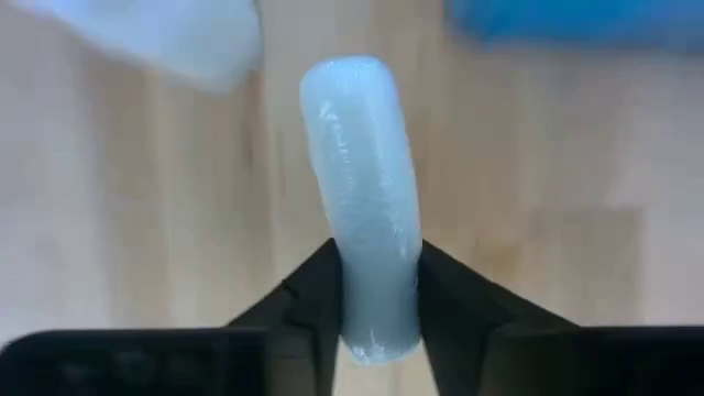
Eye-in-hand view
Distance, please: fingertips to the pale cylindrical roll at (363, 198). 2.8 centimetres
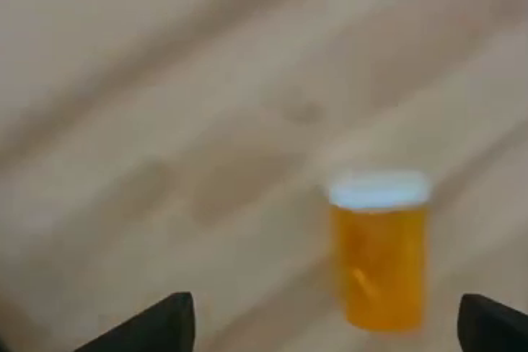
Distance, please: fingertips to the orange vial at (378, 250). 12.3 centimetres
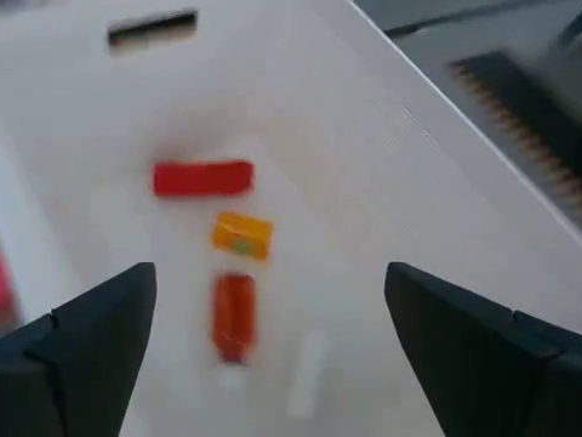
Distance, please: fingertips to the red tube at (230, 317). 27.3 centimetres
